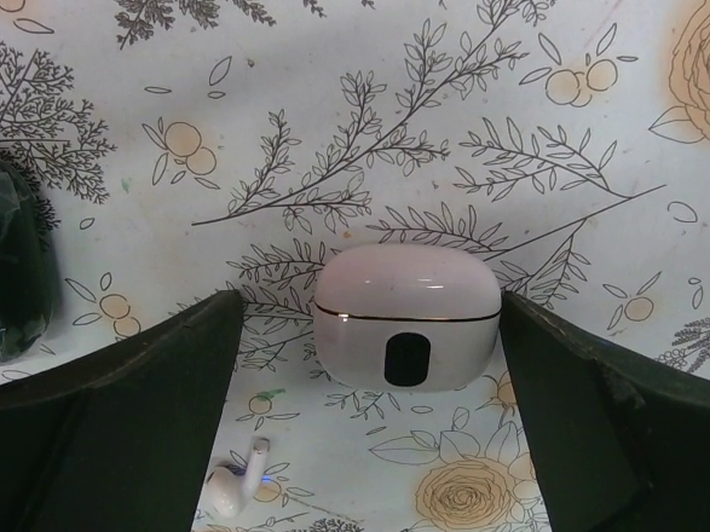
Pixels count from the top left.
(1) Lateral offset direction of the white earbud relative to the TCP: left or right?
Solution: To bring the tool in line with the white earbud, nudge it left.
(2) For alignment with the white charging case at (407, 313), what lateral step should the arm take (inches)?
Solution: The side-to-side move that centers the gripper on the white charging case is 0.4 inches to the right.
